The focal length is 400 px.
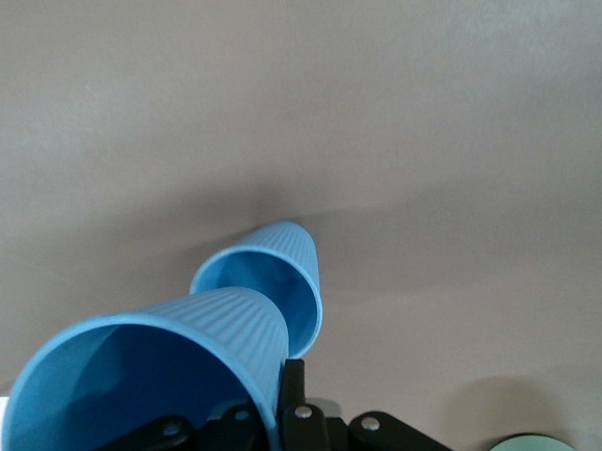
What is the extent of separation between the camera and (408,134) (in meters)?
0.307

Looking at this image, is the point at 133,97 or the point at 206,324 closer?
the point at 206,324

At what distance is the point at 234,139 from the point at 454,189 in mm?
179

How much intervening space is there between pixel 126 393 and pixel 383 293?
8.95 inches

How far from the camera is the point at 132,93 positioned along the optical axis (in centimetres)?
32.8

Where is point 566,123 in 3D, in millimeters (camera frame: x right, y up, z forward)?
(193, 75, 288)

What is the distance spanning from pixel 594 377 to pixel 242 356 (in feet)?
1.187

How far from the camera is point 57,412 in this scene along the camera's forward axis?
0.139m

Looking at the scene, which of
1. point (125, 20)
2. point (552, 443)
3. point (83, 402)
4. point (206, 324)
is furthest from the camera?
point (552, 443)

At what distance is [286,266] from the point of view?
32.7 cm

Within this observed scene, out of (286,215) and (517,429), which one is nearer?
(286,215)

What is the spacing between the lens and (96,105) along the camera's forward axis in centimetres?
33.5

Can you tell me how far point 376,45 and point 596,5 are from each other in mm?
145

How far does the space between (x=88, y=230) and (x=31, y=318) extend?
0.125 m

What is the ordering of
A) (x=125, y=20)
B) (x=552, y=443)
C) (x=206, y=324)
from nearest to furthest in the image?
(x=206, y=324), (x=125, y=20), (x=552, y=443)

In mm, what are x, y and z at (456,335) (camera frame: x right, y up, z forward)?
(136, -96, 345)

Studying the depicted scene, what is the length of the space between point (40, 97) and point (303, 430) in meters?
0.359

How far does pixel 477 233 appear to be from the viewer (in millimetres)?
319

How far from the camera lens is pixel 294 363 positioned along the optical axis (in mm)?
154

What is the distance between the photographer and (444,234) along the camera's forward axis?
1.059 ft

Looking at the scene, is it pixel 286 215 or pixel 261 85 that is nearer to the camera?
pixel 261 85

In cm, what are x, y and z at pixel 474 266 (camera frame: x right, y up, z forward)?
(14.3, -3.4, 32.6)

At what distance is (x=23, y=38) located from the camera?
1.074ft
